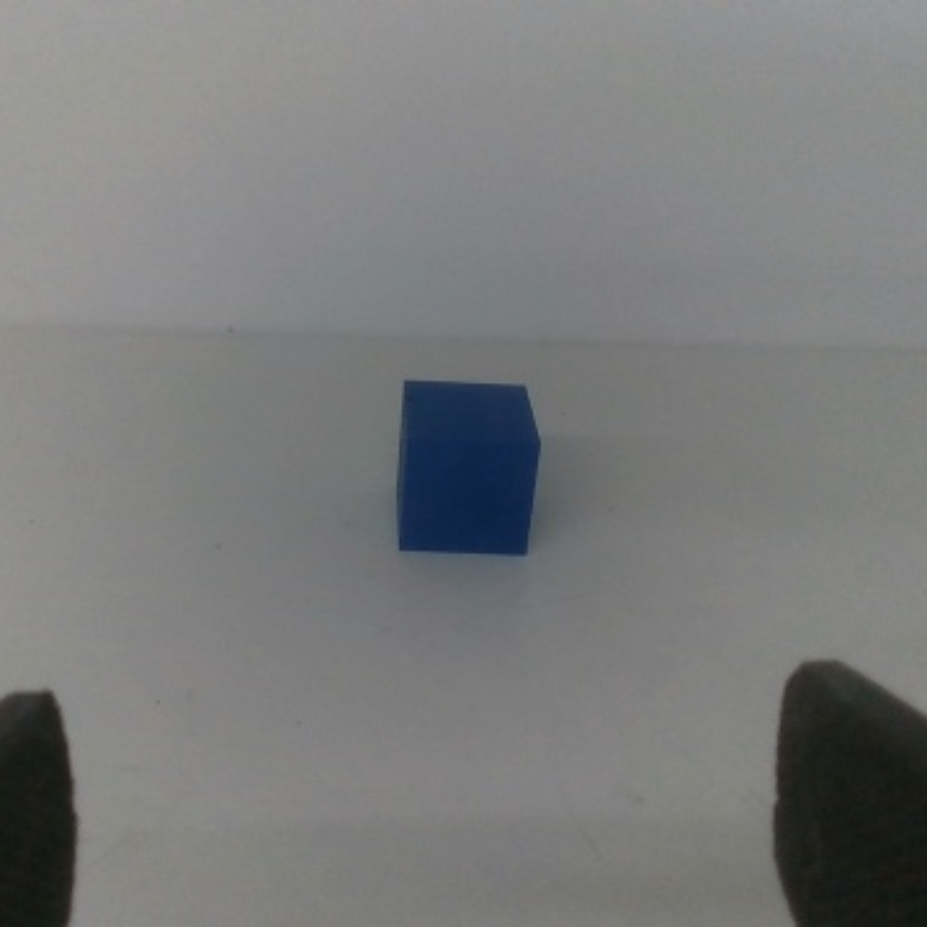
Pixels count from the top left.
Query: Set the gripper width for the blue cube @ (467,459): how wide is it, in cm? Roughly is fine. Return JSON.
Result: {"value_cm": 5}
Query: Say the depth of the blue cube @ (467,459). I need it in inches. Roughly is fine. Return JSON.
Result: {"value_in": 17}
